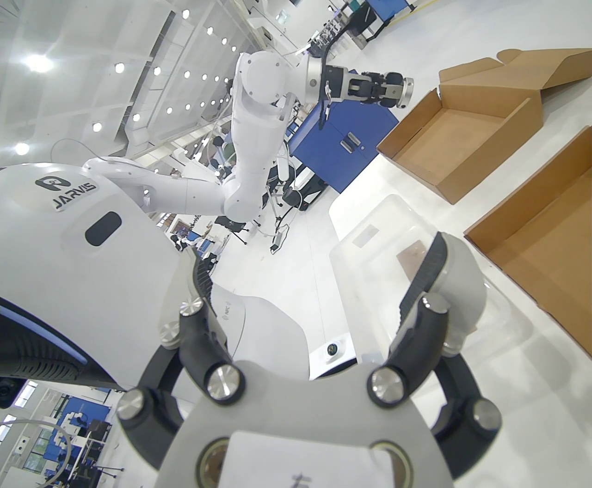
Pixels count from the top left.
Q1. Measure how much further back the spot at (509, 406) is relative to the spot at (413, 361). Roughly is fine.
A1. That's about 17 centimetres.

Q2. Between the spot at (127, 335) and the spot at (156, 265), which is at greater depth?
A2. The spot at (156, 265) is the more distant one.

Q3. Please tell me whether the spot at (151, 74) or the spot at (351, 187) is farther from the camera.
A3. I think the spot at (151, 74).

